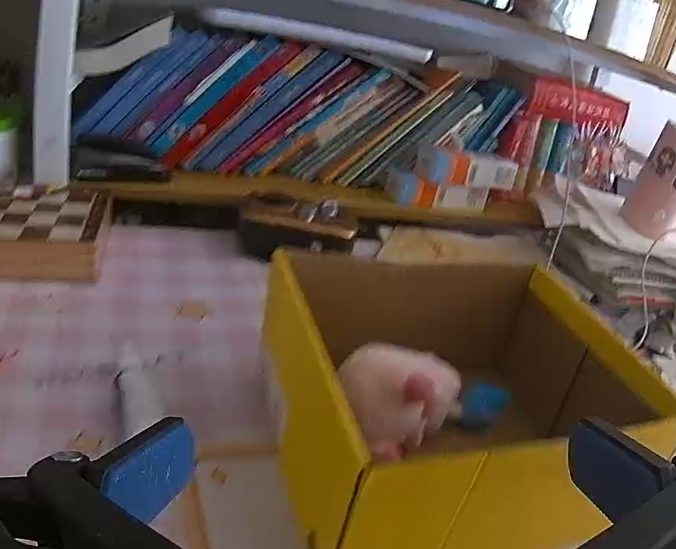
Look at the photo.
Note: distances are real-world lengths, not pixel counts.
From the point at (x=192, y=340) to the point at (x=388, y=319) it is 176 millimeters.
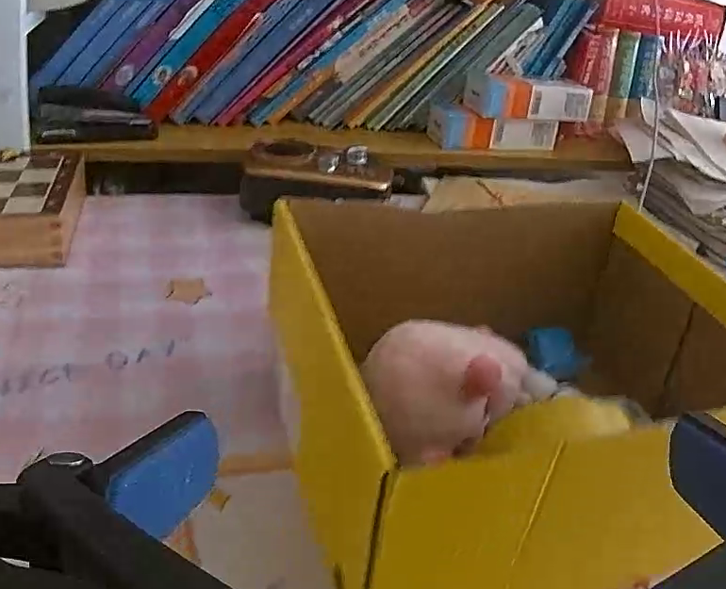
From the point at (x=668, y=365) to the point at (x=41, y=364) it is 406 millimeters.
